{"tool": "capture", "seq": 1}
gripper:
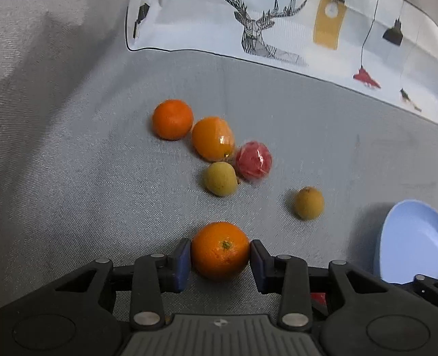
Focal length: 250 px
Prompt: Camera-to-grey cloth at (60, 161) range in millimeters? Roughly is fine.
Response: 178 mm

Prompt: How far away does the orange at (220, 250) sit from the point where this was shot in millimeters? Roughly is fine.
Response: 137 mm

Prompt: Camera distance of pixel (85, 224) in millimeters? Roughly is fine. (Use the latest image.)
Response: 162 mm

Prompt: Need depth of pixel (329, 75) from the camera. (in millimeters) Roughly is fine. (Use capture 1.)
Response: 410 mm

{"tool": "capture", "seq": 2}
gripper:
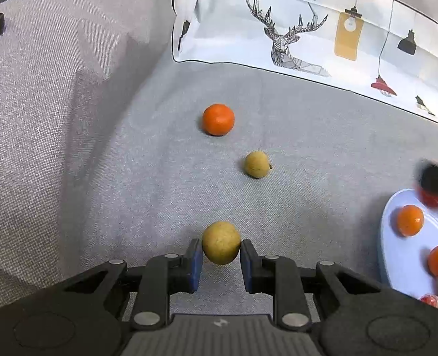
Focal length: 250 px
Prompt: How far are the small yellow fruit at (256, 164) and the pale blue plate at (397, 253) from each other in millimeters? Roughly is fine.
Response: 187 mm

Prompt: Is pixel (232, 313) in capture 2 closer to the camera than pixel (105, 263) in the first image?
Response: No

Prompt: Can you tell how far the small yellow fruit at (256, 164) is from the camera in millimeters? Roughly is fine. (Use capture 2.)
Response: 248 mm

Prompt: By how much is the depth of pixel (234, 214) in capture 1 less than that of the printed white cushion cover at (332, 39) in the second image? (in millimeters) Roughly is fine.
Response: 268 mm

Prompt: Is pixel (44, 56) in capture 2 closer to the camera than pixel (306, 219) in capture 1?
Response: Yes

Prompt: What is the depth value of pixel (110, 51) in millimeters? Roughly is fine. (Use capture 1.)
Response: 269 mm

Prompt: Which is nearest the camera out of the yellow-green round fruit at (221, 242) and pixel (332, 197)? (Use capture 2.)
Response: The yellow-green round fruit at (221, 242)

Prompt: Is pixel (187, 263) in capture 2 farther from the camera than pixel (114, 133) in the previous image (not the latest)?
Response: No

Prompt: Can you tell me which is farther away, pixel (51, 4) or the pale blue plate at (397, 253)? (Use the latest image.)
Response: The pale blue plate at (397, 253)

